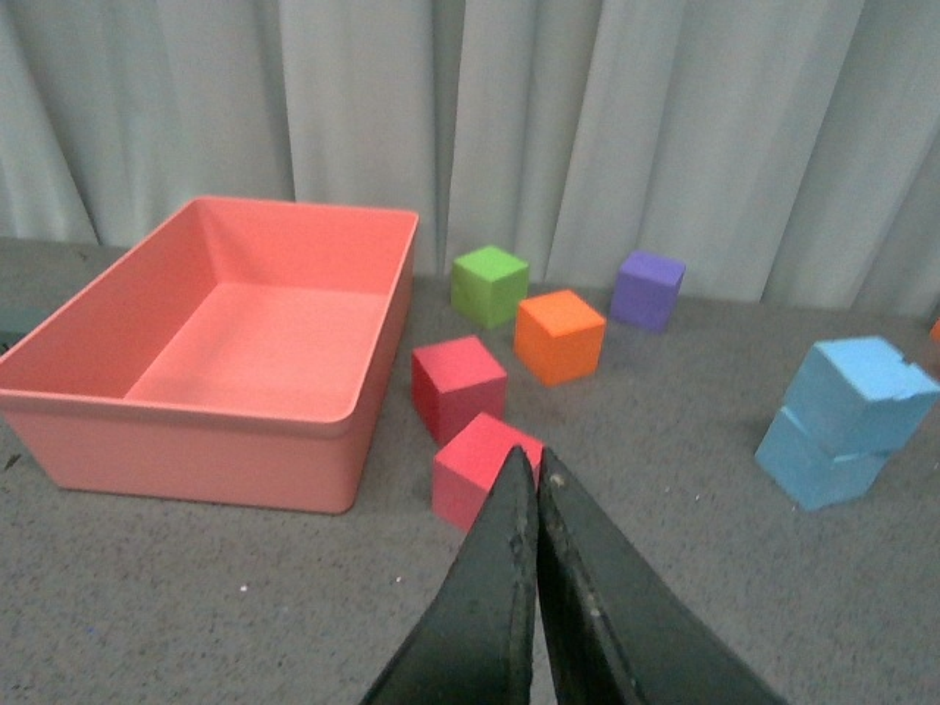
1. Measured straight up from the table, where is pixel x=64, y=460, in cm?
Its height is 3.7 centimeters.
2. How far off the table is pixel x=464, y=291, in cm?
It's 2.8 centimeters up.
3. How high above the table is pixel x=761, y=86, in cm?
Its height is 24.1 centimeters.
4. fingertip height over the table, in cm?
The tips are 26.8 centimeters up.
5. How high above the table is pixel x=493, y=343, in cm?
It's 0.0 centimeters up.
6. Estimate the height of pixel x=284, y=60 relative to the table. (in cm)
Its height is 22.8 centimeters.
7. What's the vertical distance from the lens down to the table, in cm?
The camera is at 34.2 centimeters.
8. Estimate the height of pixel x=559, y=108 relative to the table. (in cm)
It's 20.0 centimeters up.
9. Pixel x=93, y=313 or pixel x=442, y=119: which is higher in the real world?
Pixel x=442, y=119 is higher.
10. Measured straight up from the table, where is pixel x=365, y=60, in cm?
Its height is 23.5 centimeters.
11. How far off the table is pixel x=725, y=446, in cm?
Its height is 0.0 centimeters.
